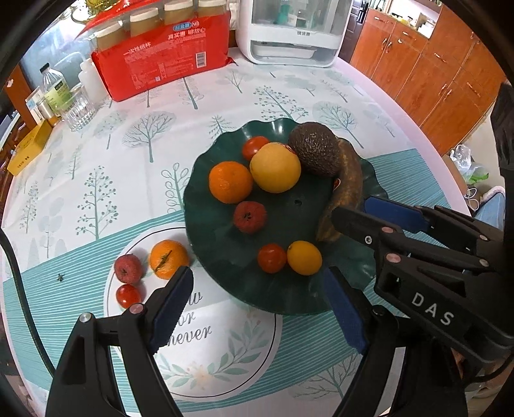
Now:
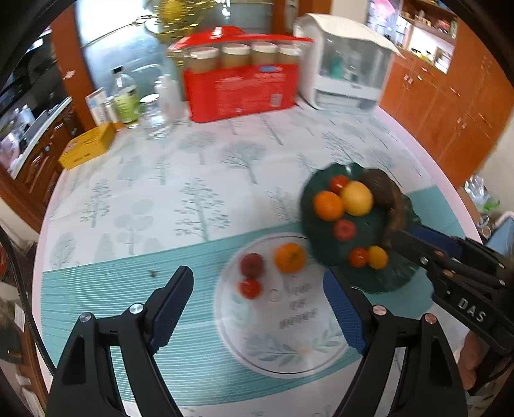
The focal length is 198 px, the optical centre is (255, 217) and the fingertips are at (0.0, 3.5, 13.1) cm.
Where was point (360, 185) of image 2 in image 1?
[279, 148]
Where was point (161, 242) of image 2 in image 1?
[65, 243]
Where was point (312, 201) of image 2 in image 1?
[208, 177]
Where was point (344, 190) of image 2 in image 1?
[255, 156]
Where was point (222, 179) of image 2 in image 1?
[120, 162]
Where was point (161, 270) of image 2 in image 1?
[66, 273]
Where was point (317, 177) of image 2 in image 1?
[222, 142]
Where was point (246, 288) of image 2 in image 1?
[119, 298]
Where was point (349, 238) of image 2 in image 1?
[253, 227]
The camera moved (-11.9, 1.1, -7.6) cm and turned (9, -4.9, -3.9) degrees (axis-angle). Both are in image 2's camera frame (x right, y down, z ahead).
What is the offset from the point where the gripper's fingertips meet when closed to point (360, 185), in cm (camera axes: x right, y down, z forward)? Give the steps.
In image 1: (279, 148)
Lens distortion: too large to triangulate
Estimated depth ≈ 27.0 cm
Right of the camera ≈ 16.0 cm
Down from the camera ≈ -4.8 cm
From the fingertips = (right, down, depth) − fingertips = (16.0, -4.8, 27.0) − (0.0, 3.5, 13.1) = (16.0, -8.3, 13.9) cm
Would closing now pinch that exact spot? no
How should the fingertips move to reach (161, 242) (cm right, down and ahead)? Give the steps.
In image 1: (65, 243)
Lens distortion: too large to triangulate
Estimated depth ≈ 27.6 cm
Right of the camera ≈ -14.4 cm
Down from the camera ≈ 3.8 cm
From the fingertips = (right, down, depth) − fingertips = (-14.4, 3.8, 27.6) − (0.0, 3.5, 13.1) = (-14.4, 0.3, 14.5) cm
Would closing now pinch that exact spot? no
